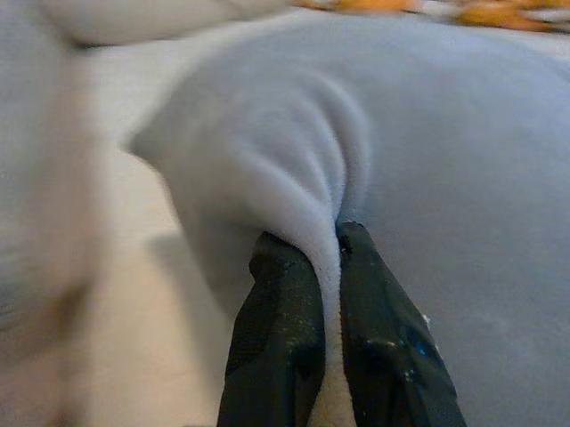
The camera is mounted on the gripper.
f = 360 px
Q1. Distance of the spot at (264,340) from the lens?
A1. about 0.061 m

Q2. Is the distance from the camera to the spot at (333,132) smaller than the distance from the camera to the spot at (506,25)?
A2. yes

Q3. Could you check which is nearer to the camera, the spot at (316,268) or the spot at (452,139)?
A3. the spot at (316,268)

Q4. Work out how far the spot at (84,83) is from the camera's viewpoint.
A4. about 0.818 m

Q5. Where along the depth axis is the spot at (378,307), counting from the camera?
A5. about 0.064 m

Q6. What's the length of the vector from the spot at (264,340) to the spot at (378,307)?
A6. about 0.021 m

